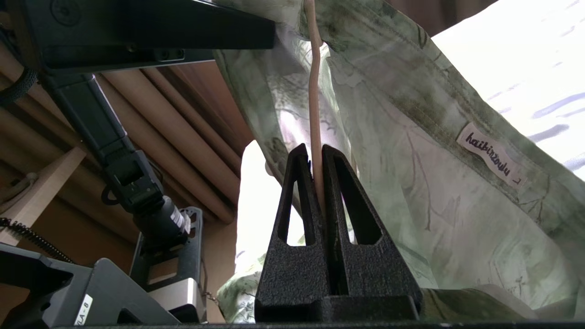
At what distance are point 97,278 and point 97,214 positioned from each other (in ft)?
4.667

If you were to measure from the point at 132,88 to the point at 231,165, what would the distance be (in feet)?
1.980

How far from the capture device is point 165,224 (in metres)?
0.627

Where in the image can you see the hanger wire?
(314,92)

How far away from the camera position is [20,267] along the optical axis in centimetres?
26.4

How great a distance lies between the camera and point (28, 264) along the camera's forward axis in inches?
10.42

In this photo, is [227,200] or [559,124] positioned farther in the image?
[227,200]

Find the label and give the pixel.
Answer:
(491, 155)

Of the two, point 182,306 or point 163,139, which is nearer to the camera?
point 182,306

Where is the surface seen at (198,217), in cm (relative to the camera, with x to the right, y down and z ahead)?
(-22.8, 12.6, 70.4)

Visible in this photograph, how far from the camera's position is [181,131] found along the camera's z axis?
1.409 meters

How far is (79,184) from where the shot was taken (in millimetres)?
1396

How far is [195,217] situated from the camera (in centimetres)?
71.4

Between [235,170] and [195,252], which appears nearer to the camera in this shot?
[195,252]

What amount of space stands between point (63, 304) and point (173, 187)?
1.372 meters

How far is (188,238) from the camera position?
25.95 inches

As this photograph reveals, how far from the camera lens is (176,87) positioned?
137.2cm

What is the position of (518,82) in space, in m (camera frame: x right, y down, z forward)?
(0.399, -0.146, 0.511)

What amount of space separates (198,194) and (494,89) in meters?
1.414
